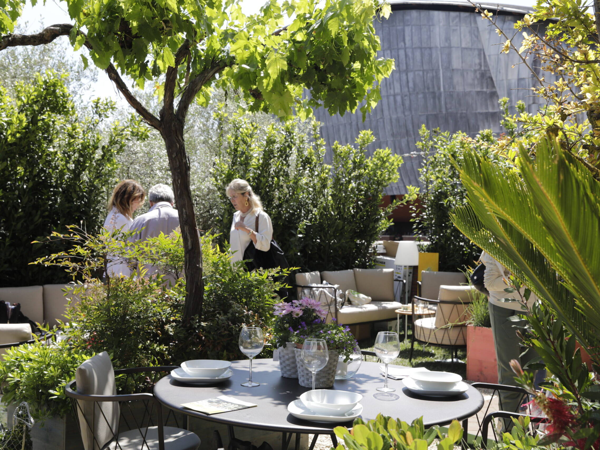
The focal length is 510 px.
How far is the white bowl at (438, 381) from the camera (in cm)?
239.6
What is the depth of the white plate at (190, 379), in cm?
247.3
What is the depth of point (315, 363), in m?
2.12
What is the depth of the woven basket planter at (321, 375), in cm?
238.5
